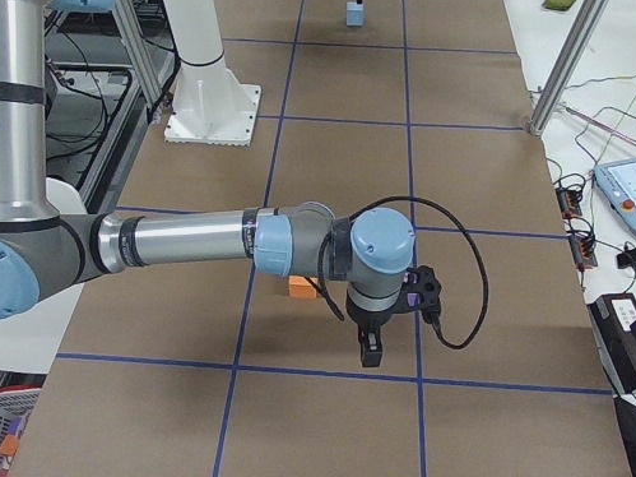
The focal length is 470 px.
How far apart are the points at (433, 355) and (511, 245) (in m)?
0.374
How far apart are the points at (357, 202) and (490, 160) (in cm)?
42.4
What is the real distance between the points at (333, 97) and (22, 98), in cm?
108.4
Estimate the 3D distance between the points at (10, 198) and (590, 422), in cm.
108.3
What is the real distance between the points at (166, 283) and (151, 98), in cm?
60.7
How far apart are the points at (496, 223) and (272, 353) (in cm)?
67.2
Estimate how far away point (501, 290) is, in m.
1.129
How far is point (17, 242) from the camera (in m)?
0.574
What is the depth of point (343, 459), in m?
0.915
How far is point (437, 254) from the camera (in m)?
1.188
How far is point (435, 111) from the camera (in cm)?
150.0
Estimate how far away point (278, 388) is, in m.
0.994
